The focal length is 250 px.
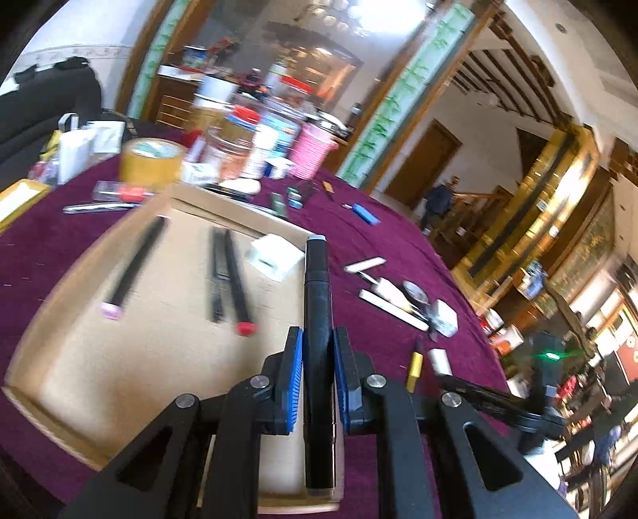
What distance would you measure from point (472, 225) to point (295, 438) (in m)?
4.06

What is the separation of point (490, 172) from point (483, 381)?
18.287 feet

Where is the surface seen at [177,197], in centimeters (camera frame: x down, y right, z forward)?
(-9.4, -18.6, 27.7)

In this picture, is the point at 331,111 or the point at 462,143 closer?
the point at 331,111

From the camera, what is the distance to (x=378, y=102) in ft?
3.57

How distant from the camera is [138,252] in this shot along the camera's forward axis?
0.19 m

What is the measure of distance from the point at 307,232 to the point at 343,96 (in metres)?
1.29

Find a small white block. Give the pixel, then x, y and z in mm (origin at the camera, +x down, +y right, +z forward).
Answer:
(275, 256), at (-14, -47, 271)

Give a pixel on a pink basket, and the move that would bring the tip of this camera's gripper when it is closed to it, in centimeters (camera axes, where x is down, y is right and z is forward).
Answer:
[313, 150], offset (-32.8, -1.0, 42.7)

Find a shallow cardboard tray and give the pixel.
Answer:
(60,383)

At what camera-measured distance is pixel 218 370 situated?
162 mm

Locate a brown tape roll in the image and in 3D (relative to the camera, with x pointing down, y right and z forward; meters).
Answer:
(150, 162), at (-0.144, -0.227, 0.252)

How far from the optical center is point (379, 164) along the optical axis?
1391 millimetres

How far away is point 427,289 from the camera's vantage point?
0.51 meters

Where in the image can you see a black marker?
[317, 288]

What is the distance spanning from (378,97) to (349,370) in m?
1.42

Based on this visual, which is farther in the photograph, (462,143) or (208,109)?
(462,143)

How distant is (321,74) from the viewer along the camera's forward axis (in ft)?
3.52

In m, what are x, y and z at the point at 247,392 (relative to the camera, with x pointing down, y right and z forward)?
(0.041, -0.023, 0.071)

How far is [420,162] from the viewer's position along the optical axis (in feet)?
14.67

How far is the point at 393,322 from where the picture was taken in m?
0.34

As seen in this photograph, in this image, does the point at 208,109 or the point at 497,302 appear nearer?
the point at 208,109
